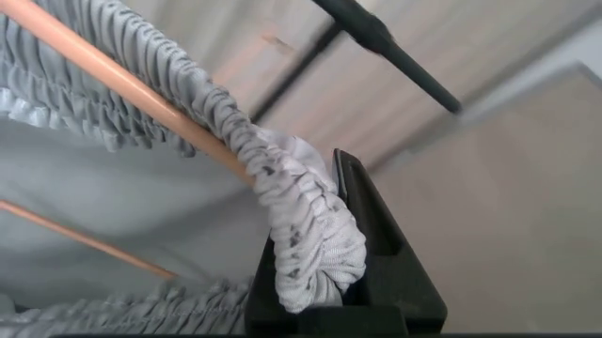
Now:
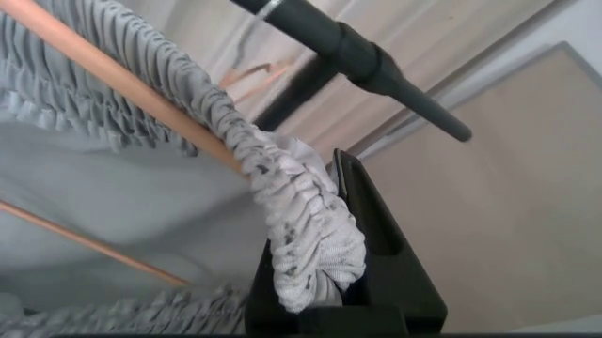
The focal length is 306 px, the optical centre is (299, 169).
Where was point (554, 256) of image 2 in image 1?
[566, 263]
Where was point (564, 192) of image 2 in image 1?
[577, 201]
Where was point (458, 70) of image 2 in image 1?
[478, 90]
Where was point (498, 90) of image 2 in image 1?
[515, 107]
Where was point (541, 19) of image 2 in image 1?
[557, 43]
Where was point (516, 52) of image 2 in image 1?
[534, 73]
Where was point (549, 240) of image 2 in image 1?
[562, 248]
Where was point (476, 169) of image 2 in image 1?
[491, 179]
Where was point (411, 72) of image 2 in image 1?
hidden
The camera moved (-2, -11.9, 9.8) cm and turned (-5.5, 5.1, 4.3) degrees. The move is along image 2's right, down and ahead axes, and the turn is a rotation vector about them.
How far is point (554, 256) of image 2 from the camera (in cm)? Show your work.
Same point in image 1: (566, 263)
Lens distortion: small
With the camera's turn undone = (566, 263) rotated by (5.5, -5.1, -4.3) degrees = (521, 209)
Parallax in y = 209 - 256 = -47 px
Pixels from centre = 209 - 169 = 40 px
Depth = (focal length × move down - pixels from centre × move ahead) / parallax = (306 × (-11.9) - 40 × 9.8) / (-47) = (-3641.4 - 392) / (-47) = -4033.4 / (-47) = 85.8 cm
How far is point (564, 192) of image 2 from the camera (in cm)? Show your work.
Same point in image 1: (577, 201)
Lens distortion: too large to triangulate
Estimated depth ≈ 87.1 cm
